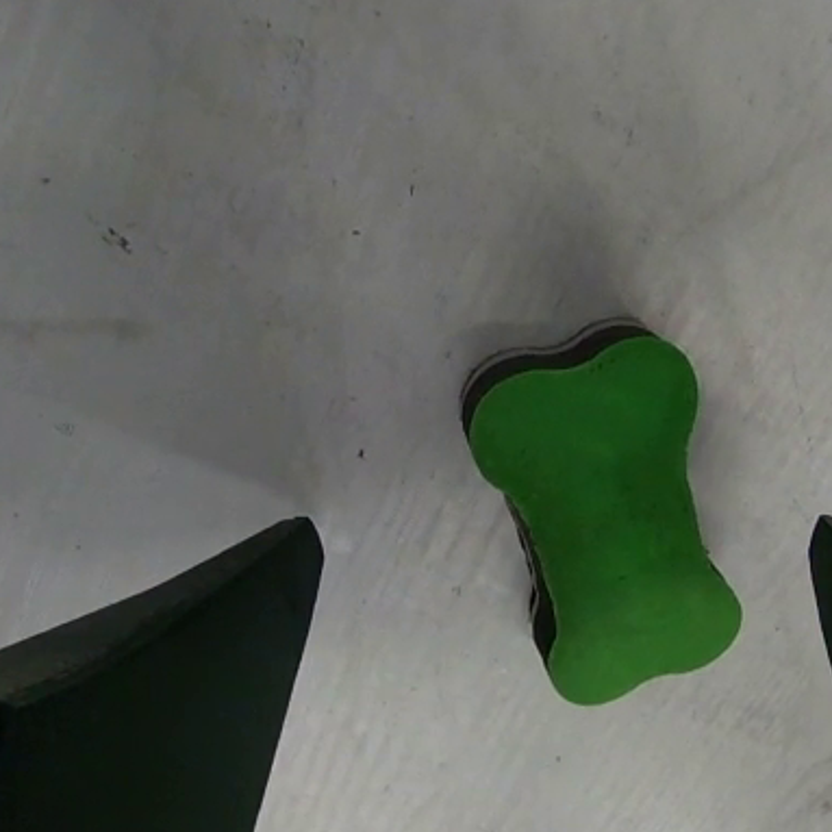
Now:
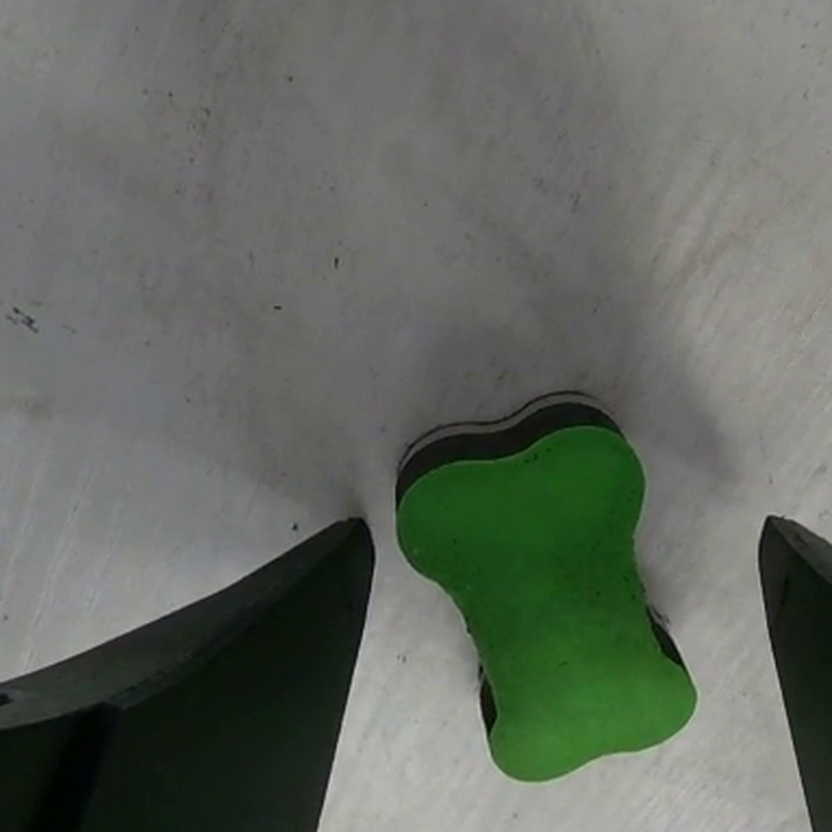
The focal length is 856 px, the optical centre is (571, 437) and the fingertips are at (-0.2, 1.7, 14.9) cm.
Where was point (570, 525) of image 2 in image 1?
[629, 436]
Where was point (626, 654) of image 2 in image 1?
[678, 569]
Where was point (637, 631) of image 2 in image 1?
[688, 544]
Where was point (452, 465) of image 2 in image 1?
[524, 375]
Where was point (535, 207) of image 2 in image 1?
[593, 139]
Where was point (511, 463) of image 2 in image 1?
[578, 373]
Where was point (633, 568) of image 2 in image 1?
[686, 479]
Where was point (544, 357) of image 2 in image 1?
[597, 284]
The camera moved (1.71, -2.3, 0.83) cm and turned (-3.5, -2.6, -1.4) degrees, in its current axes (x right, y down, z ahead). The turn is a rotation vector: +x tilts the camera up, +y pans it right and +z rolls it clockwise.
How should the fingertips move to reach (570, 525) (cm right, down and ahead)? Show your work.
Same point in image 1: (629, 436)
Lens distortion: small
Without the rotation = (629, 436) rotated by (3.5, 2.6, 1.4) degrees = (669, 385)
Parallax in y = 385 - 525 = -140 px
Pixels from centre = 385 - 437 = -52 px
Depth = (focal length * move down - pixels from centre * move ahead) / parallax = (856 * (-2.3) - (-52) * 0.83) / (-140) = (-1968.8 - (-43.16)) / (-140) = -1925.64 / (-140) = 13.8 cm
Right of the camera = (x - centre x) * depth / focal length = (570 - 571) * 13.8 / 856 = 0.0 cm
Down from the camera = (y - centre y) * depth / focal length = (525 - 437) * 13.8 / 856 = 1.4 cm
Offset = (right, down, depth) - fingertips = (0.0, 1.4, 13.8) - (-0.2, 1.7, 14.9) = (0.2, -0.3, -1.1) cm
If I closed now, would that point be between the fingertips? maybe
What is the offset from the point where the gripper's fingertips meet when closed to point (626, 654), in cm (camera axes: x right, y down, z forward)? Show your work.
Same point in image 1: (678, 569)
Lens distortion: small
Without the rotation = (678, 569) rotated by (3.5, 2.6, 1.4) degrees = (714, 520)
Parallax in y = 520 - 654 = -134 px
Pixels from centre = 520 - 437 = 83 px
Depth = (focal length * move down - pixels from centre * move ahead) / parallax = (856 * (-2.3) - 83 * 0.83) / (-134) = (-1968.8 - 68.89) / (-134) = -2037.69 / (-134) = 15.2 cm
Right of the camera = (x - centre x) * depth / focal length = (626 - 571) * 15.2 / 856 = 1.0 cm
Down from the camera = (y - centre y) * depth / focal length = (654 - 437) * 15.2 / 856 = 3.9 cm
Offset = (right, down, depth) - fingertips = (1.0, 3.9, 15.2) - (-0.2, 1.7, 14.9) = (1.2, 2.2, 0.3) cm
If I closed now, would that point be between the fingertips? maybe
